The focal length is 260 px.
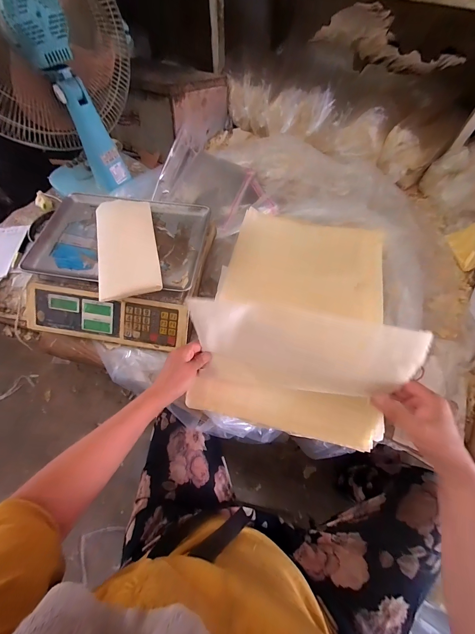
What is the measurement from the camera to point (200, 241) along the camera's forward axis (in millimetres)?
539

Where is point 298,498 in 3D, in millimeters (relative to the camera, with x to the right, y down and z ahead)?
(187, 559, 815)

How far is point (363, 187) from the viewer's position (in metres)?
0.736

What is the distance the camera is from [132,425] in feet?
1.244

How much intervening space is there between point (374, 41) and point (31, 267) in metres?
1.738

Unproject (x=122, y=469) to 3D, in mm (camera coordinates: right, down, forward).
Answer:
(-379, 499, 868)

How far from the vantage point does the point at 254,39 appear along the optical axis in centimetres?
99.7

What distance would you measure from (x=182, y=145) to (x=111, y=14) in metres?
0.284

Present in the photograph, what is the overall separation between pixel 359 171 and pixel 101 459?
2.989 feet

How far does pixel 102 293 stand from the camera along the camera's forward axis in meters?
0.461

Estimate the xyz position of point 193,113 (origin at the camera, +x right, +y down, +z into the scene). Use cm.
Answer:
(-13.0, -60.0, 78.2)

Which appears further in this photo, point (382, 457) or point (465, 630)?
point (382, 457)

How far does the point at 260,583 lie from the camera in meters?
0.307

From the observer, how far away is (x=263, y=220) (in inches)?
25.65

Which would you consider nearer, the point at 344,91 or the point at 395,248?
the point at 395,248

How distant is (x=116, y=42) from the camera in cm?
63.4

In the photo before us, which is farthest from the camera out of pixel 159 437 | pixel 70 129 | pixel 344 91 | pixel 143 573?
pixel 344 91

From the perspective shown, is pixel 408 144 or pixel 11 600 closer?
pixel 11 600

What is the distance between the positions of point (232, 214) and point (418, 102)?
2.184 feet

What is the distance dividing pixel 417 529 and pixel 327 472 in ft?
1.332

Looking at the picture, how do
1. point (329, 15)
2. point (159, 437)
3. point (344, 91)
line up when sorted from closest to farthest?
point (159, 437) < point (344, 91) < point (329, 15)

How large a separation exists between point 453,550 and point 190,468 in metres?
0.379

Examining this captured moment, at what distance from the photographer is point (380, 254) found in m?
0.613
